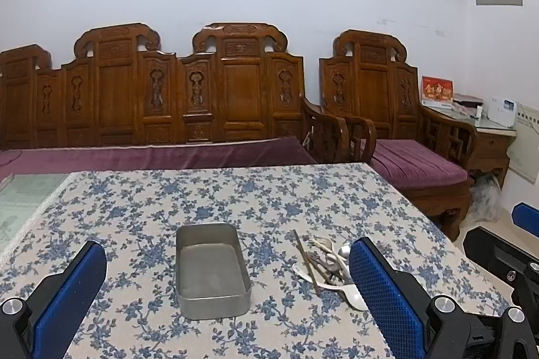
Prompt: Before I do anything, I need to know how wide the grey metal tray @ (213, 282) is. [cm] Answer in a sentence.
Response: Width-wise, the grey metal tray @ (213, 282) comes in at 13.7 centimetres.

